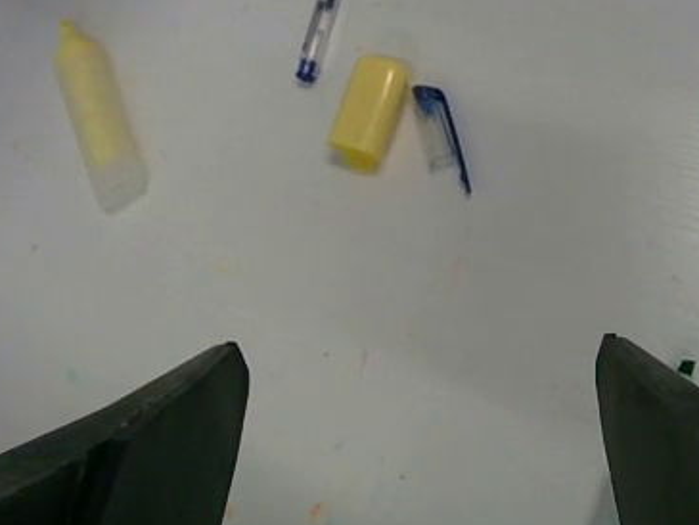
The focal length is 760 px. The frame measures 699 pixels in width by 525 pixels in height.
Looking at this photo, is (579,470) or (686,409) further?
(579,470)

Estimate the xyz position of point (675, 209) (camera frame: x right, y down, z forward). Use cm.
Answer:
(11.6, -1.9, 25.9)

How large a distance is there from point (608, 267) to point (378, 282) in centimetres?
8.9

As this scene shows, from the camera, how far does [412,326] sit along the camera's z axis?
0.290 meters

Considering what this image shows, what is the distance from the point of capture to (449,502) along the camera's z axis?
0.890 ft

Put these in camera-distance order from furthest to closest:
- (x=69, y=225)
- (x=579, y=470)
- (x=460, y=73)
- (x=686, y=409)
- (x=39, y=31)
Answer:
(x=39, y=31) → (x=69, y=225) → (x=460, y=73) → (x=579, y=470) → (x=686, y=409)

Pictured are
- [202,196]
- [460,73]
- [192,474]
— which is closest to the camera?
[192,474]

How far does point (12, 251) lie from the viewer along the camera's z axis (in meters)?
0.377

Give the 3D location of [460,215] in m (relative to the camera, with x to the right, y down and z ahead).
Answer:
(0.043, -0.018, 0.291)

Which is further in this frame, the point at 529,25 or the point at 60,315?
the point at 60,315

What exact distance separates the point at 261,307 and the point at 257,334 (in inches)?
0.43

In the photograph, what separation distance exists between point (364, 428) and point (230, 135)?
0.141 metres

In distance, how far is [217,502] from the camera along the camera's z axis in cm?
13.6

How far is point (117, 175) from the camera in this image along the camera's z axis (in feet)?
1.141

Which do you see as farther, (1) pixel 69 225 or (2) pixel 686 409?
(1) pixel 69 225

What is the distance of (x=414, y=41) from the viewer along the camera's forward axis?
1.031 ft

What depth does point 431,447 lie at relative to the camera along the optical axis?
27.8 cm

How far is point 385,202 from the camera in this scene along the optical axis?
305mm

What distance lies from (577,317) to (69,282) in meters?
0.228

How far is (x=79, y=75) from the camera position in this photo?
0.365 metres

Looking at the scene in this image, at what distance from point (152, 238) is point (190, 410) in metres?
0.234

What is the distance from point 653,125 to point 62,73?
26.8 cm

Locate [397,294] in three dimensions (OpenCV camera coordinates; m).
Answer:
(0.019, 0.012, 0.295)
